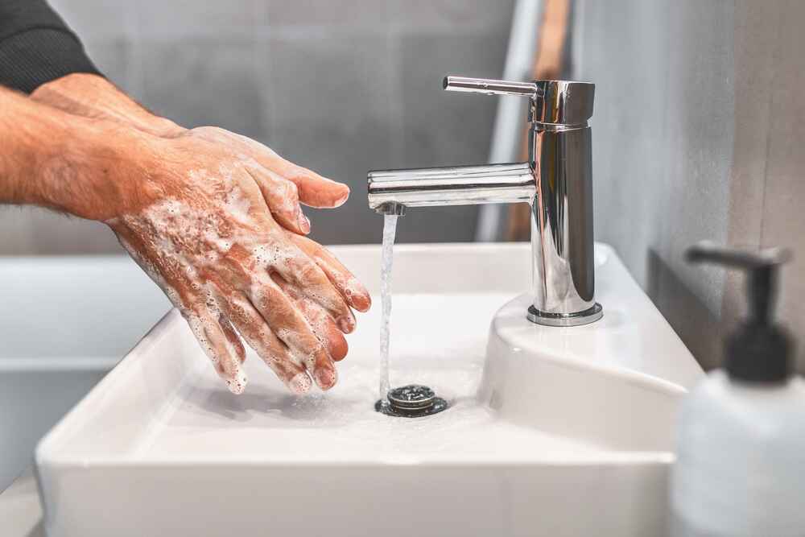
What is the true length of the faucet base ring, not its size in pixels? 57 millimeters.
Which is nearer to the camera, would you say: the faucet base ring or the black pump nozzle? The black pump nozzle.
What distance separates the metal drain cover from the camera? 942 millimeters.
wondering how long the metal drain cover is 55 millimeters.
